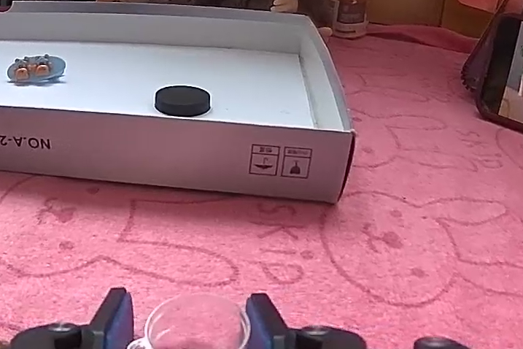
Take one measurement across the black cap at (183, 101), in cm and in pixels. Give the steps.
Actual size ≈ 3.3 cm
Edges: (154, 101), (210, 101)
Size in pixels = 210 − 154 = 56 px
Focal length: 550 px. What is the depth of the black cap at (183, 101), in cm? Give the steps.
Depth = focal length × actual size / size in pixels = 550 × 3.3 / 56 = 32.4 cm
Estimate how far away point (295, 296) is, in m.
0.189
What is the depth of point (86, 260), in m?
0.203
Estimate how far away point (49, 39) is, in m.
0.450
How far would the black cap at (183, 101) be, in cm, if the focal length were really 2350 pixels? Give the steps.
Depth = focal length × actual size / size in pixels = 2350 × 3.3 / 56 = 138.5 cm
